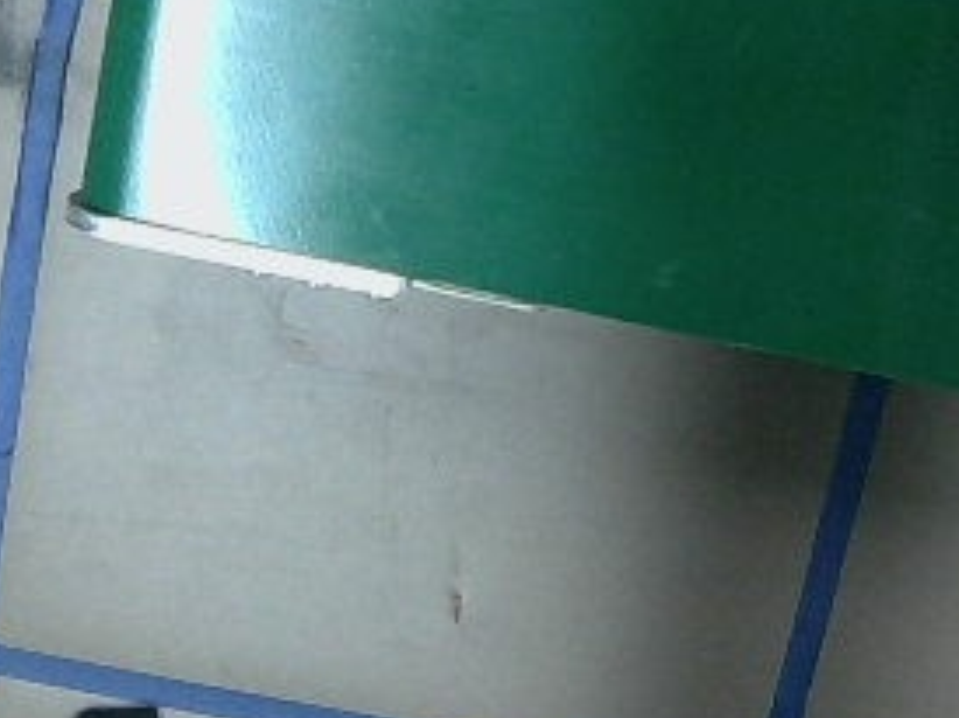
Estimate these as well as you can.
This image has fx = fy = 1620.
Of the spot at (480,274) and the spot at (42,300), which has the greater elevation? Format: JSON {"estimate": "spot at (480,274)"}
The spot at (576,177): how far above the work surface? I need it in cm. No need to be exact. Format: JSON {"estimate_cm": 7}
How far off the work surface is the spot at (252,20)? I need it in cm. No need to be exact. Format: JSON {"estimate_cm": 7}
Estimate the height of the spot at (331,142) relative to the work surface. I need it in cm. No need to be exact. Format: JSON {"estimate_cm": 7}
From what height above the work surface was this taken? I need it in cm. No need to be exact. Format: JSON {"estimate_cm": 44}
